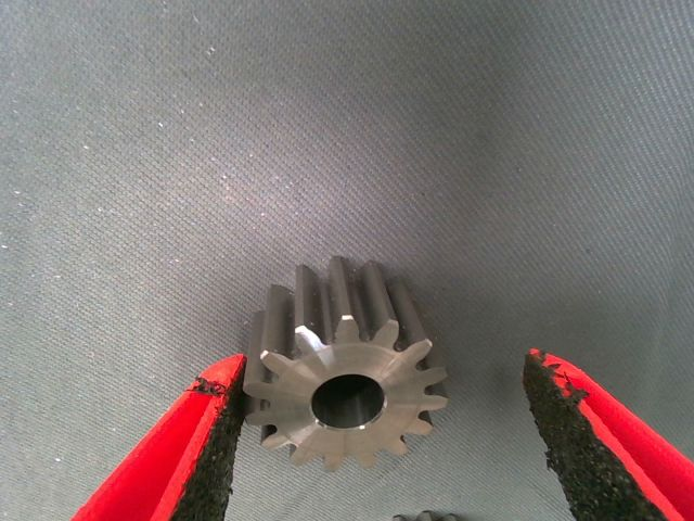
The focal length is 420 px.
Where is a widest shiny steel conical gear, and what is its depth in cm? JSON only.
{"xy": [323, 379], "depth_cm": 7.8}
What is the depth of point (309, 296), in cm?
8.5
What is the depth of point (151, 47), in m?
0.075
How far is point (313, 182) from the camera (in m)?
0.090
